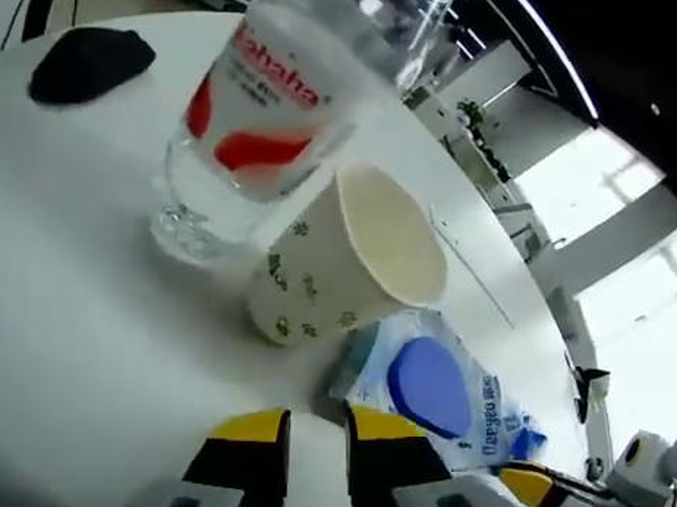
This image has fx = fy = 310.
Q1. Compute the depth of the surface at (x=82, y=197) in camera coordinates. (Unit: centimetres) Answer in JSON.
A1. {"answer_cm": 11.2}

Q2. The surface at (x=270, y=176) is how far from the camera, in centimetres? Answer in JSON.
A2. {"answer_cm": 9.6}

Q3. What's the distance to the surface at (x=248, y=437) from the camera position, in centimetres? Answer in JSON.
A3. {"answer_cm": 8.8}

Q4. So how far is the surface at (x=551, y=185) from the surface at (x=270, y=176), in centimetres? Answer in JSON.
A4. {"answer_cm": 458.3}

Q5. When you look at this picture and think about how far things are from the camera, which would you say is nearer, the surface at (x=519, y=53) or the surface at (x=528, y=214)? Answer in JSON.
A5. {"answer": "surface at (x=528, y=214)"}

